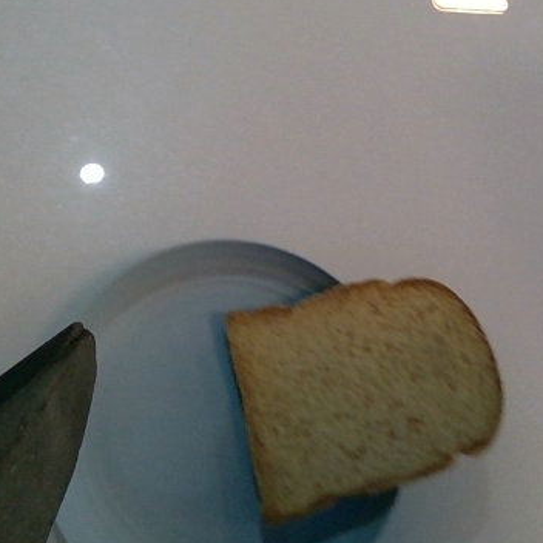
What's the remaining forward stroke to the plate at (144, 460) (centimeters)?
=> Approximately 14.0 centimeters.
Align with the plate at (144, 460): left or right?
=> Left.
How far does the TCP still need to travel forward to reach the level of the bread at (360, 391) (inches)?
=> Approximately 6.3 inches.
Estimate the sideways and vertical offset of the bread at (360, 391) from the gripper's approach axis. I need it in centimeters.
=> 2.9 centimeters to the right / 17.0 centimeters down.
